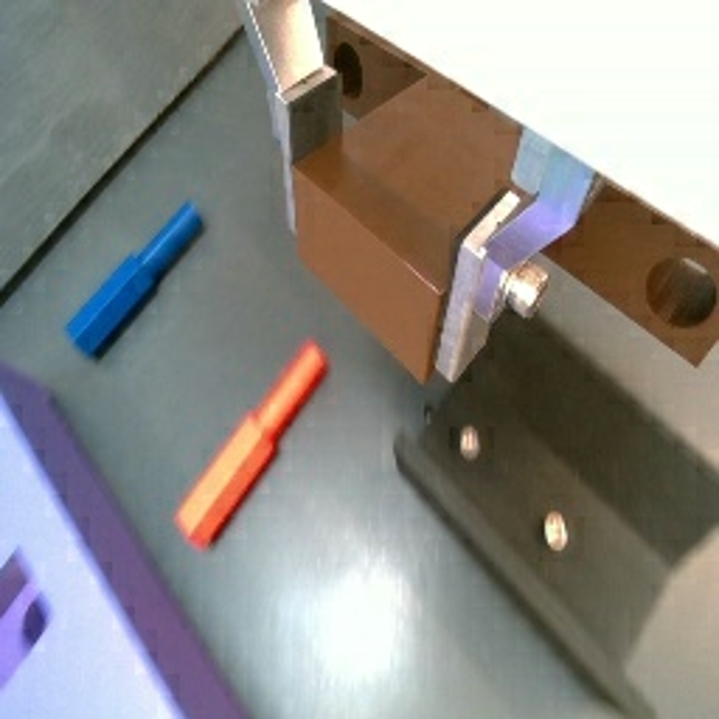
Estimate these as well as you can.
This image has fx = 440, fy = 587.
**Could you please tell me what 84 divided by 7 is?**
84 divided by 7 is 12.

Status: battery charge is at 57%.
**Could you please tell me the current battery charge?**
The battery charge is at 57%.

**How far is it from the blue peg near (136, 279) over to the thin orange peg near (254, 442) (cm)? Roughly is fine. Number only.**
12

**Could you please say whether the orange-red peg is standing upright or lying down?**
It is lying down on its side.

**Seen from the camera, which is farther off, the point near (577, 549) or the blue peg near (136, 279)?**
blue peg

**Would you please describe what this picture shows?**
Two stepped pegs, one blue and one orange-red, lie on a grey surface, with a brown block between metal pieces above them, a dark metal channel at the lower right and a purple object at the lower left.

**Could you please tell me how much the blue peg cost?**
I'm sorry, but I can't tell the price of the blue peg from a photo.

